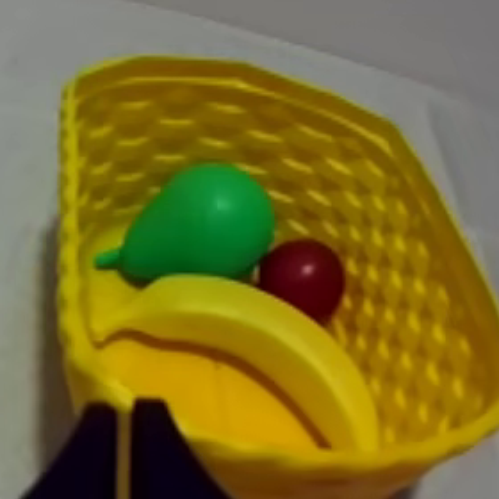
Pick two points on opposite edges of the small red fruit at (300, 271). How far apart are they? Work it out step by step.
True size ~ 4.4 cm
Edge pixels: (269, 253), (343, 296)
Apparent size = sqrt((343 - 269)**2 + (296 - 253)**2) = 86 px
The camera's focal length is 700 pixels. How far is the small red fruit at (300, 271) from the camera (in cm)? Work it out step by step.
Distance = focal length * true size / apparent size = 700 * 4.4 / 86 = 35.8 cm
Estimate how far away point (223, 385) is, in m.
0.33
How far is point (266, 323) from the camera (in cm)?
31.7
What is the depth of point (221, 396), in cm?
32.1
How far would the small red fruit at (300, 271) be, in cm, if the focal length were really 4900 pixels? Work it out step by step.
Distance = focal length * true size / apparent size = 4900 * 4.4 / 86 = 250.7 cm
